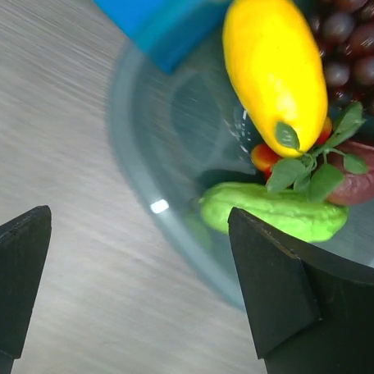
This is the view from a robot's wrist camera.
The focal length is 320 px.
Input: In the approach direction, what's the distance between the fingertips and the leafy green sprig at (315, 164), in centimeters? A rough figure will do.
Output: 8
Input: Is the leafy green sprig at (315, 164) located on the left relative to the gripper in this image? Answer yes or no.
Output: No.
